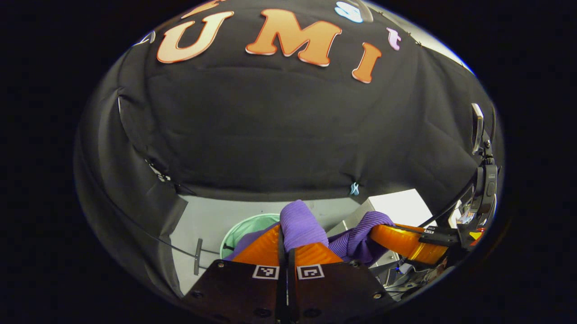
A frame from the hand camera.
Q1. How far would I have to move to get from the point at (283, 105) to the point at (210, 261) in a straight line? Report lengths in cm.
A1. They're about 103.8 centimeters apart.

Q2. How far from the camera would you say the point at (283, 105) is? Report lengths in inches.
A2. Around 23.1 inches.

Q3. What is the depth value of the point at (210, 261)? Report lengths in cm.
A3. 56.4 centimeters or so.

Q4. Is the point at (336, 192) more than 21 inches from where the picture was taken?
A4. Yep.

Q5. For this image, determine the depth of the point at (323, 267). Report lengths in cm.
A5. Depth: 6.8 centimeters.

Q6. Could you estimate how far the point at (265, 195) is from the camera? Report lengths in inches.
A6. 39.8 inches from the camera.

